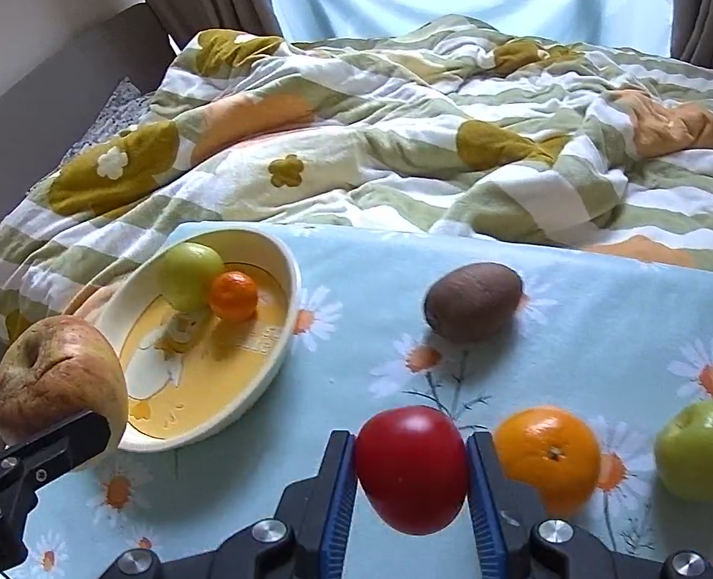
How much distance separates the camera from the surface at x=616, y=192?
57.3 cm
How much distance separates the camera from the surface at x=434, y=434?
10.9 cm
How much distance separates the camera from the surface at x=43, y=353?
15.5 cm
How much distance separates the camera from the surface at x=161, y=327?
36.3 cm
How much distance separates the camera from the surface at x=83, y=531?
26.0 cm
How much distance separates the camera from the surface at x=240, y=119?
87.0 cm
